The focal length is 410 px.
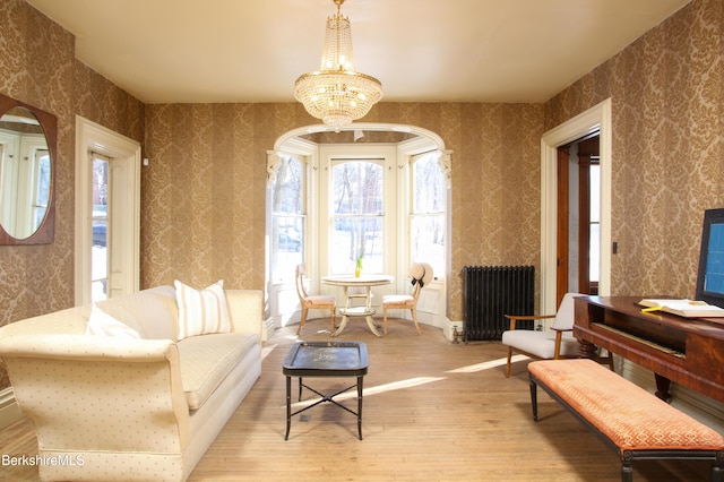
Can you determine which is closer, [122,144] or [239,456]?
[239,456]

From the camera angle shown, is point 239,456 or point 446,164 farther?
point 446,164

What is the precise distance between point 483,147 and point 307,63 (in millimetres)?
2411

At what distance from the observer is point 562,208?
5000mm

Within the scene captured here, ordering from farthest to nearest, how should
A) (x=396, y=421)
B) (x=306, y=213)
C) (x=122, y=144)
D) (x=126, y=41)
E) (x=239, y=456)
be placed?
(x=306, y=213)
(x=122, y=144)
(x=126, y=41)
(x=396, y=421)
(x=239, y=456)

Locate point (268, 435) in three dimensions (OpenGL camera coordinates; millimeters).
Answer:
(-599, -1245, -2664)

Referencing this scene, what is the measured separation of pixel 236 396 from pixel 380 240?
394cm

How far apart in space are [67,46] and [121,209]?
6.44 feet

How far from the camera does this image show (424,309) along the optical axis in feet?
20.3

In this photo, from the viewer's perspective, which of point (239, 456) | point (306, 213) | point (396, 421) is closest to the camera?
point (239, 456)

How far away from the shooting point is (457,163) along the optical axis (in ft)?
17.0

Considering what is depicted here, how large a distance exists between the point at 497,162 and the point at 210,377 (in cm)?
415

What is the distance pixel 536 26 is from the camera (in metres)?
3.32

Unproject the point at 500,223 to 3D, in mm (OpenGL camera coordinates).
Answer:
(1719, 218, -5148)

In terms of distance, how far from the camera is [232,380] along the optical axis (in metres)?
2.89

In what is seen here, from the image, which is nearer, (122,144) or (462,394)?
(462,394)

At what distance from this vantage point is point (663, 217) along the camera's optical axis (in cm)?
315

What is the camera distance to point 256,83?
177 inches

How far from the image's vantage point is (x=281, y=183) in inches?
234

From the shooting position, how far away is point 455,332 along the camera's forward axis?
16.5 ft

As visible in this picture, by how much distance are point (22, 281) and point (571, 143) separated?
5409 mm

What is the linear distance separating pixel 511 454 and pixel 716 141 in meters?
2.38

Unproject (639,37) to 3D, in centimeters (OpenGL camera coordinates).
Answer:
(228, 167, -341)
